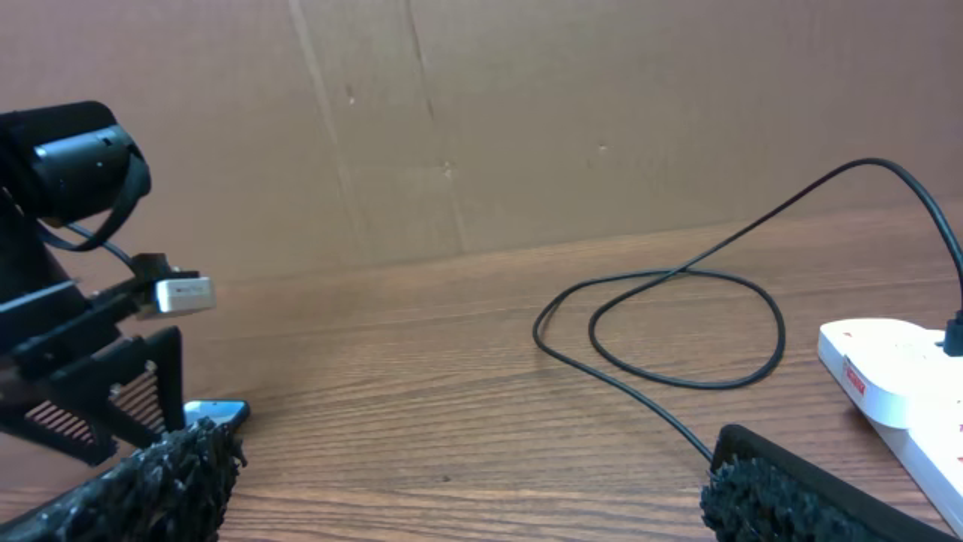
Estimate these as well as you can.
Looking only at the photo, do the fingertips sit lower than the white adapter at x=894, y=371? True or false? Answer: true
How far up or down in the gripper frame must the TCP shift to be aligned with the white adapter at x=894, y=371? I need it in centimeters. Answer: down by 8.9 centimeters
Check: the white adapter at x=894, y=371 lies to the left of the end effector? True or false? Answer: false
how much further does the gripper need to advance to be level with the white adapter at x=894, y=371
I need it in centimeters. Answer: approx. 14.7 centimeters
